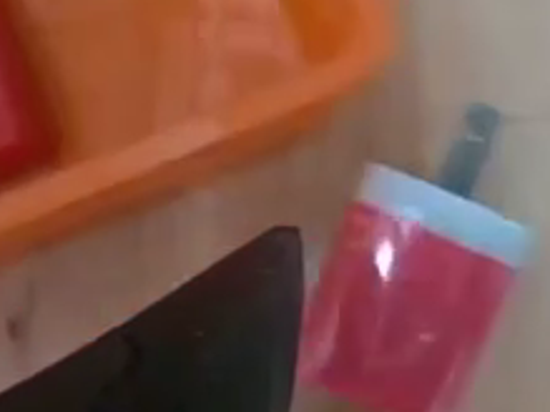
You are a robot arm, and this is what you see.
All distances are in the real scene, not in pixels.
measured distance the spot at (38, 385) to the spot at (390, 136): 99 millimetres
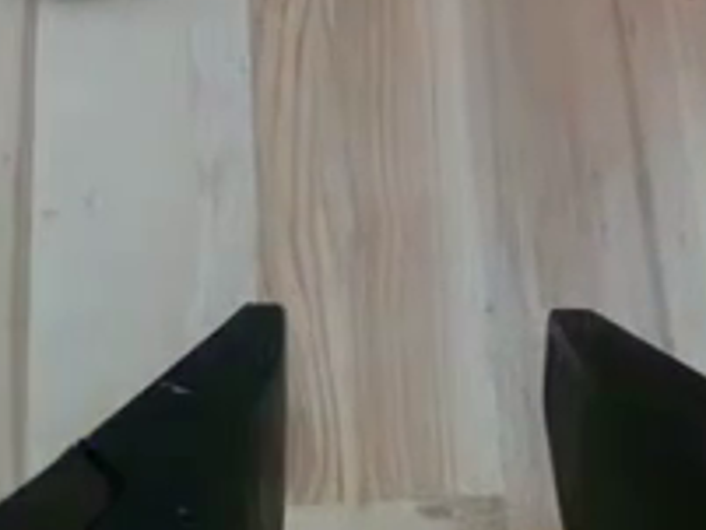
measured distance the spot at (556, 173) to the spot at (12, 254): 109 millimetres
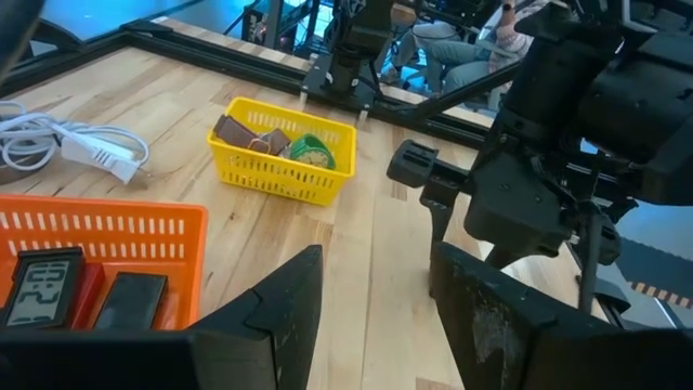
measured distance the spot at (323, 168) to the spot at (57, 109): 331 millimetres
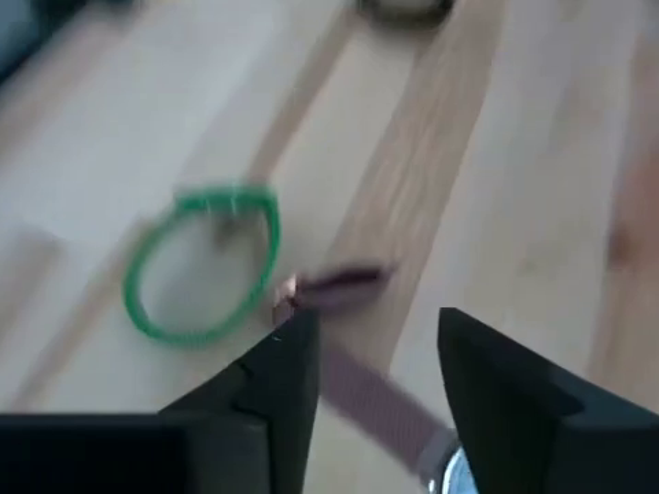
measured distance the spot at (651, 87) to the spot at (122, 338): 354 millimetres
